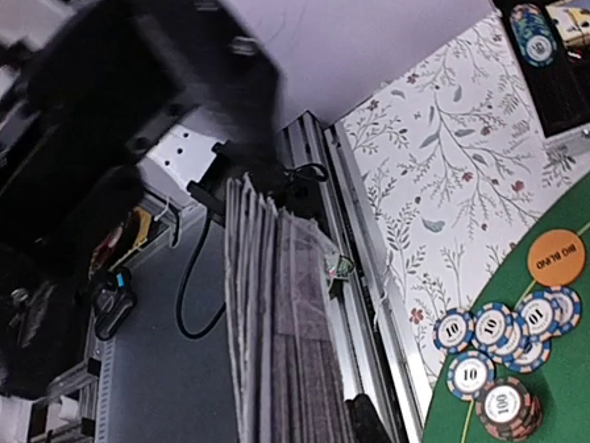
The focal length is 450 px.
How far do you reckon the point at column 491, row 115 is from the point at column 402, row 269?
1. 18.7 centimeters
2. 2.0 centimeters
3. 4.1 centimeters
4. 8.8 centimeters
1
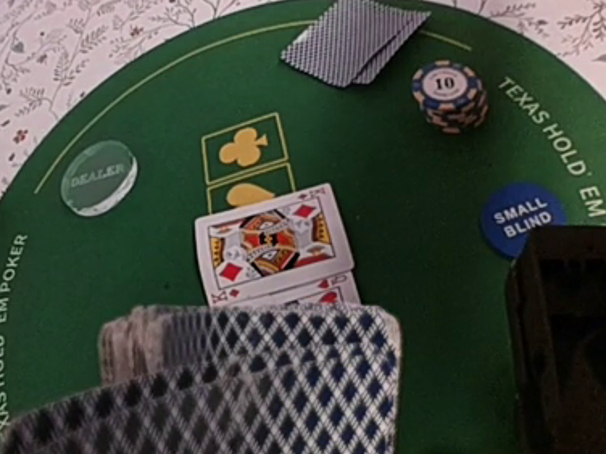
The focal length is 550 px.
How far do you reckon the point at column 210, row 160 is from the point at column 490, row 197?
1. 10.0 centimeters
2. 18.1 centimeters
2
